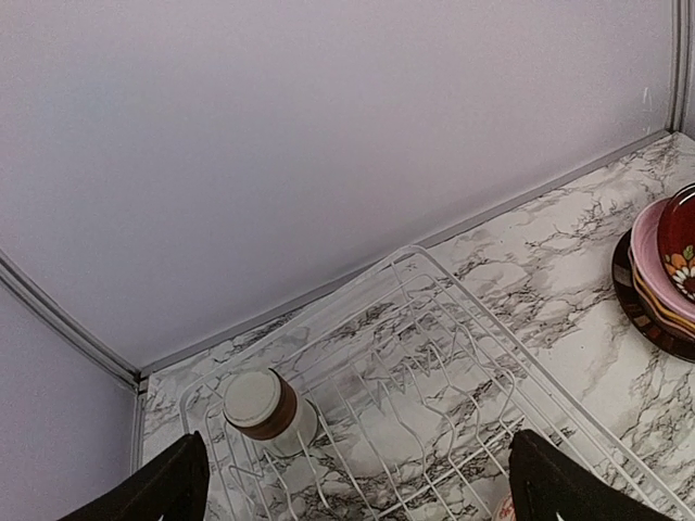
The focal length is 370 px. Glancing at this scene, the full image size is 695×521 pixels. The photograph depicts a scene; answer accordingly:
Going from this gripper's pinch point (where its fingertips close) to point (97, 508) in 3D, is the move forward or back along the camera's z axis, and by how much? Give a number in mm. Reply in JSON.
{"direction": "back", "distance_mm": 42}

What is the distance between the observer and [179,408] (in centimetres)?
48.0

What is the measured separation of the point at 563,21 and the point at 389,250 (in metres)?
0.439

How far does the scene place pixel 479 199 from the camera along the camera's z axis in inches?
21.23

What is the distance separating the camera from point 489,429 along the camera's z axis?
32.9 cm

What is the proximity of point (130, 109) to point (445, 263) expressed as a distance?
449 millimetres

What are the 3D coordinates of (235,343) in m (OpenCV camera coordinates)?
(-0.184, 0.116, 0.538)

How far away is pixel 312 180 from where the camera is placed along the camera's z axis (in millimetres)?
458

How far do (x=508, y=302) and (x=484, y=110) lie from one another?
0.258 metres

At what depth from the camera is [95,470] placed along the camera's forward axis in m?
0.396

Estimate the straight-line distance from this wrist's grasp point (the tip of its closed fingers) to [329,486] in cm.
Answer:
30.9

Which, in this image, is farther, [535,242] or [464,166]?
[464,166]

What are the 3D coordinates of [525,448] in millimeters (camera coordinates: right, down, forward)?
(46, 48, 83)

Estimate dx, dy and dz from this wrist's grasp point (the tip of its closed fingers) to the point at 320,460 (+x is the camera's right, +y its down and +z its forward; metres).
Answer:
(-0.038, 0.160, 0.274)

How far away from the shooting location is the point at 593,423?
0.284m

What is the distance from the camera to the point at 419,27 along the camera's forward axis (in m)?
0.360

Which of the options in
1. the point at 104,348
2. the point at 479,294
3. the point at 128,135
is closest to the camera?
the point at 128,135

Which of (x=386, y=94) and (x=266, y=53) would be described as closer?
(x=266, y=53)

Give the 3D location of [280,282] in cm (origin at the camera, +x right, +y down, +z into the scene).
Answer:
(-11.2, 2.2, 55.0)

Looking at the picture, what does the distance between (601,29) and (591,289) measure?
0.397 m

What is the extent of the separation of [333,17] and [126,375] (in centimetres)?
66.1

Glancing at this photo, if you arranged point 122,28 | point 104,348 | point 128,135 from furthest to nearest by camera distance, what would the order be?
1. point 104,348
2. point 128,135
3. point 122,28

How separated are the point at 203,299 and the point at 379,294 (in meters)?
0.269

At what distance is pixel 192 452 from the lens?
3.38 inches

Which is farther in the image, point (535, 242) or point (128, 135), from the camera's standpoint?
point (535, 242)

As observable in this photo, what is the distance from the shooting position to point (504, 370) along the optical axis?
364 millimetres

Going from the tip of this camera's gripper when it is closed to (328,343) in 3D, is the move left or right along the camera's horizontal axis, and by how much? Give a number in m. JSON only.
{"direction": "left", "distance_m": 0.035}
